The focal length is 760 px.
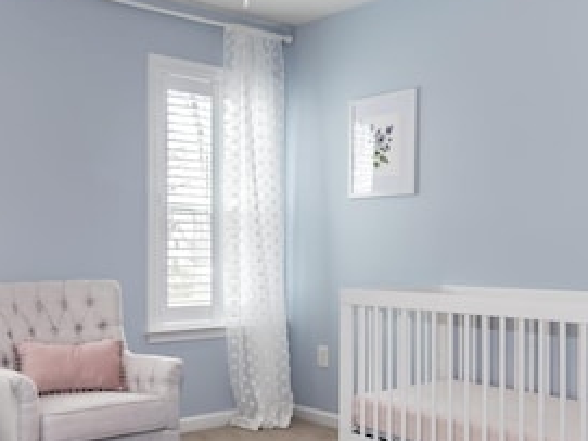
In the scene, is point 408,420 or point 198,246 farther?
point 198,246

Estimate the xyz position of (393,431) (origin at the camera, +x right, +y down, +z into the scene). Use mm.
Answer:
(421, 908, 3290)

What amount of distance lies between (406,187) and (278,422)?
1.60 metres

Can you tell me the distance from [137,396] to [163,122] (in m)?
1.80

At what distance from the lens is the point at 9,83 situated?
12.1 feet

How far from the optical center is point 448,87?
413cm

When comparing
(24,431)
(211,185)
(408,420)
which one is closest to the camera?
(24,431)

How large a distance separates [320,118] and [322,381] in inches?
64.4

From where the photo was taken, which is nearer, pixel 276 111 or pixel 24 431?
pixel 24 431

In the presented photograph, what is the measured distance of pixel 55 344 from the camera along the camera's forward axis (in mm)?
3349

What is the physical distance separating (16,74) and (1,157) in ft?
1.40

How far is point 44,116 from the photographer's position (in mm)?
3820

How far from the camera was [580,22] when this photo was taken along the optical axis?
362 cm

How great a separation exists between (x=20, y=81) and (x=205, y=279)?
1581 millimetres

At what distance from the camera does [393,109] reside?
4348 millimetres

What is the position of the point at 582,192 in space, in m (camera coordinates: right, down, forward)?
(1.28, -0.12, 3.59)

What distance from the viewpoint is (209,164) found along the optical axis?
4.56m

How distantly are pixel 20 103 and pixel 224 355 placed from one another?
192cm

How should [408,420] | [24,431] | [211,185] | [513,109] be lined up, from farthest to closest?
[211,185], [513,109], [408,420], [24,431]

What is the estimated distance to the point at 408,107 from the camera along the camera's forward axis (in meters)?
4.27

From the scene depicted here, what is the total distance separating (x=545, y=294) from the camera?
3668mm

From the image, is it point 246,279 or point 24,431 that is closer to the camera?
point 24,431

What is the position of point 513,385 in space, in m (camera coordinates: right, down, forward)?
(1.04, 0.80, 3.77)
